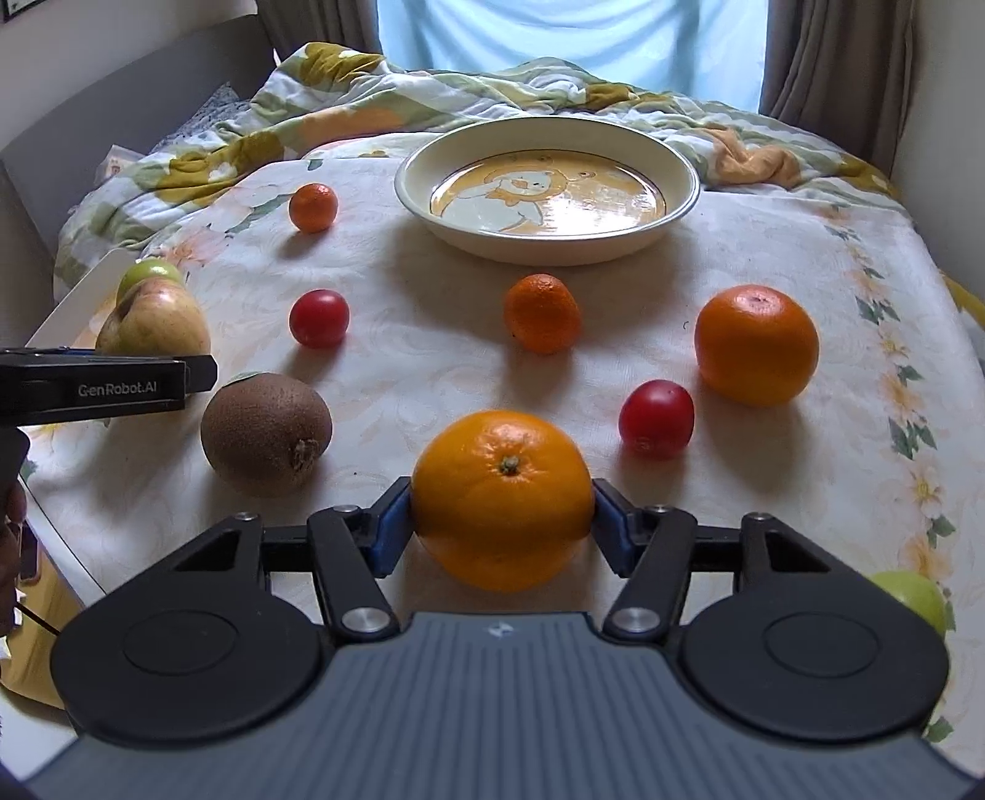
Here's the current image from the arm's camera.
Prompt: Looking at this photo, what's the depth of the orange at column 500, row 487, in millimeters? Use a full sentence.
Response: From the viewpoint of this photo, the orange at column 500, row 487 is 111 mm away.

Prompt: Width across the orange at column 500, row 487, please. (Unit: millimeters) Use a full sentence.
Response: The orange at column 500, row 487 measures 50 mm across.

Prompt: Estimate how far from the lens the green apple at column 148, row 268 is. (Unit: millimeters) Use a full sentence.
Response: The camera is separated from the green apple at column 148, row 268 by 225 mm.

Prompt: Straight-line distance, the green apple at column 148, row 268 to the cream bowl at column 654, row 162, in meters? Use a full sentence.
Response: A straight line from the green apple at column 148, row 268 to the cream bowl at column 654, row 162 would be 0.356 m long.

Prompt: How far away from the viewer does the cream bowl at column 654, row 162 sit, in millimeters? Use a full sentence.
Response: The cream bowl at column 654, row 162 has a depth from the camera of 296 mm.

